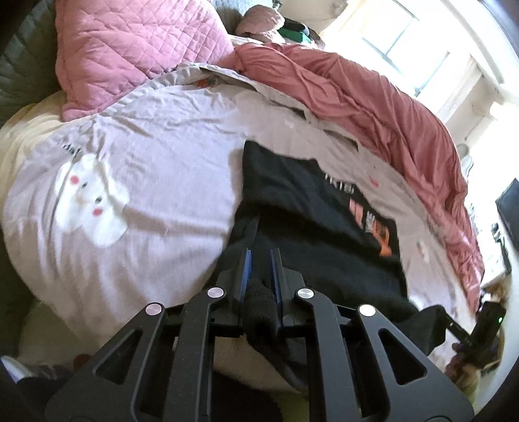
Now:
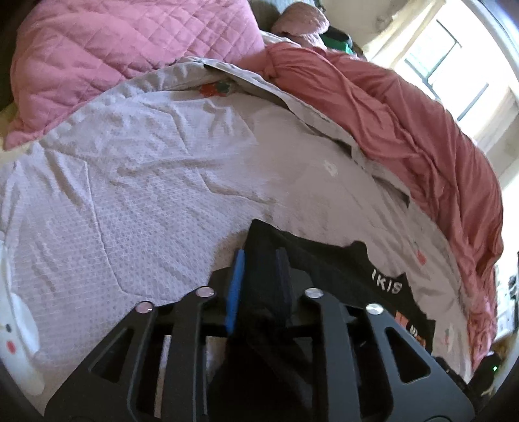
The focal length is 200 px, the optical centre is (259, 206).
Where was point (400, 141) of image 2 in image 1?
[344, 104]
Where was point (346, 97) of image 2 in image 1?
[297, 78]
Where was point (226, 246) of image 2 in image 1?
[234, 154]
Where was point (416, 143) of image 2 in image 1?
[358, 104]
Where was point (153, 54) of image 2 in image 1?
[163, 61]
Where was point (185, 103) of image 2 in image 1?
[192, 91]
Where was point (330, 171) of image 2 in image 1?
[289, 125]
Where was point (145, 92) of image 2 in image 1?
[165, 86]
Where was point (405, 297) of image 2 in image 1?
[360, 200]
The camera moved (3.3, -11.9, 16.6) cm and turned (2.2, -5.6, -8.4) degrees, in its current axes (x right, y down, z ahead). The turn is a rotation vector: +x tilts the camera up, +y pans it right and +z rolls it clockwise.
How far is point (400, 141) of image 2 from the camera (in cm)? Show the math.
Same point in image 1: (344, 104)
Lens distortion: too large to triangulate
Depth ≈ 42.3 cm
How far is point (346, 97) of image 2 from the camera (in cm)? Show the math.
Same point in image 1: (297, 78)
Lens distortion: too large to triangulate
Depth ≈ 41.2 cm
